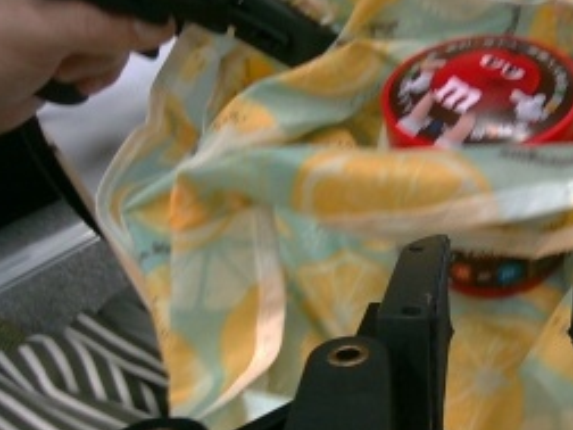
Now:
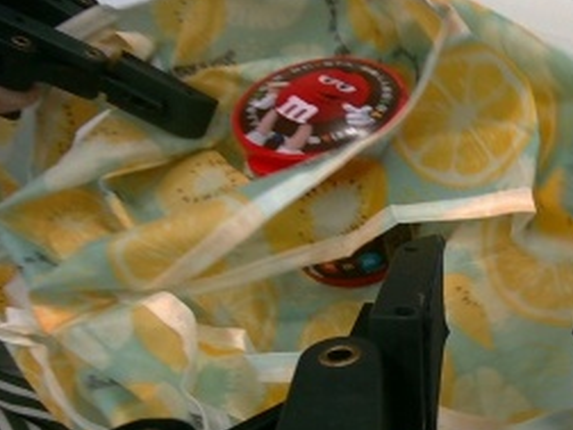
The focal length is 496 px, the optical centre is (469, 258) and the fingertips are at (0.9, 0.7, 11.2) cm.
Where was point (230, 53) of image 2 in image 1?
[395, 24]
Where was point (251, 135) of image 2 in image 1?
[401, 123]
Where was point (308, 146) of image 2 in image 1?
[468, 141]
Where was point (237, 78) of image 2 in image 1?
[384, 55]
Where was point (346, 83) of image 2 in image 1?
[514, 65]
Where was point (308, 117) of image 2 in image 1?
[470, 104]
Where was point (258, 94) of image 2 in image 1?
[409, 74]
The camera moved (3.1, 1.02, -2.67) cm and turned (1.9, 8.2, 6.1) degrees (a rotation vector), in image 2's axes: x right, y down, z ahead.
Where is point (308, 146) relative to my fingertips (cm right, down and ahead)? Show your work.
Match in image 1: (468, 141)
Lens distortion: small
Corrected for the turn = (468, 141) rotated by (-1.9, -8.2, -6.1) degrees = (385, 161)
Shift in x = 385 − 308 = 77 px
Pixels from centre = 385 − 469 = -84 px
Depth = (focal length × move right − pixels from centre × move ahead) ÷ shift = (496 × 3.1 − (-84) × (-2.67)) ÷ 77 = (1537.6 − 224.28) ÷ 77 = 1313.32 ÷ 77 = 17.1 cm
Right of the camera = (x − centre x) × depth ÷ focal length = (308 − 469) × 17.1 ÷ 496 = -5.6 cm
Down from the camera = (y − centre y) × depth ÷ focal length = (146 − 258) × 17.1 ÷ 496 = -3.9 cm
From the fingertips = (right, down, depth) − fingertips = (-5.6, -3.9, 17.1) − (0.9, 0.7, 11.2) = (-6.5, -4.6, 5.9) cm
Would the fingertips close on that exact spot? no
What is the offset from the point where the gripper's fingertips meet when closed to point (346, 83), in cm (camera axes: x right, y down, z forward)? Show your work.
Match in image 1: (514, 65)
Lens distortion: small
Corrected for the turn = (514, 65) rotated by (-1.9, -8.2, -6.1) degrees = (423, 84)
Shift in x = 423 − 346 = 77 px
Pixels from centre = 423 − 469 = -46 px
Depth = (focal length × move right − pixels from centre × move ahead) ÷ shift = (496 × 3.1 − (-46) × (-2.67)) ÷ 77 = (1537.6 − 122.82) ÷ 77 = 1414.78 ÷ 77 = 18.4 cm
Right of the camera = (x − centre x) × depth ÷ focal length = (346 − 469) × 18.4 ÷ 496 = -4.6 cm
Down from the camera = (y − centre y) × depth ÷ focal length = (83 − 258) × 18.4 ÷ 496 = -6.5 cm
From the fingertips = (right, down, depth) − fingertips = (-4.6, -6.5, 18.4) − (0.9, 0.7, 11.2) = (-5.5, -7.2, 7.2) cm
Would the fingertips close on that exact spot? no
